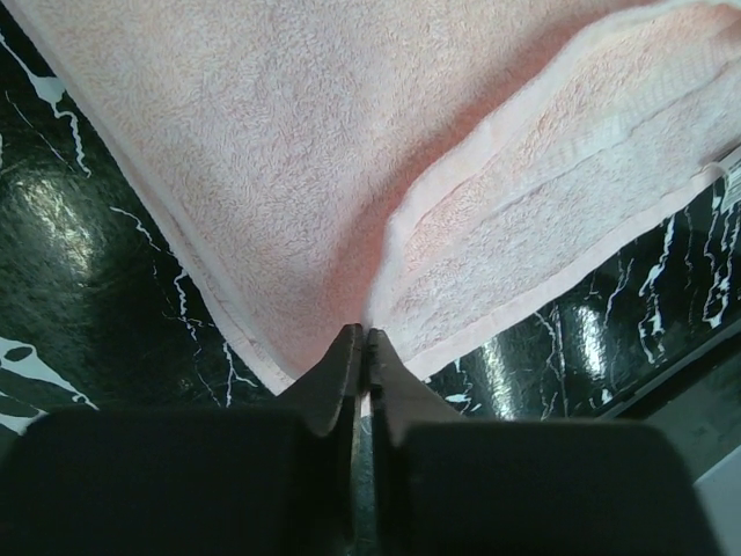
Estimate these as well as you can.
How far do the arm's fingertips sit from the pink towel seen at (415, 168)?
6.7 centimeters.
